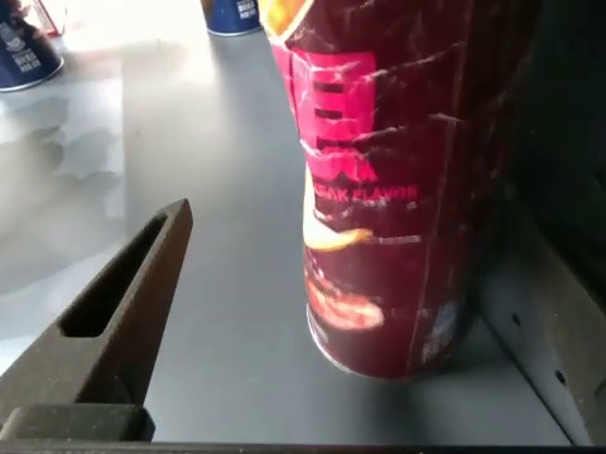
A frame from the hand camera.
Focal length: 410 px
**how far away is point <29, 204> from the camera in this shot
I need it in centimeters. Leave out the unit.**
27.6

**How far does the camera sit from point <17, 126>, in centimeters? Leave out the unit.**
34.5

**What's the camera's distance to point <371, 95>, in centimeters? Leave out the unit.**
7.6

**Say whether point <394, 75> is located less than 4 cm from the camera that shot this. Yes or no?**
no

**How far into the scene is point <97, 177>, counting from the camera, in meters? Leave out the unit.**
0.289

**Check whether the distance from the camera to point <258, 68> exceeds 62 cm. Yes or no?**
no

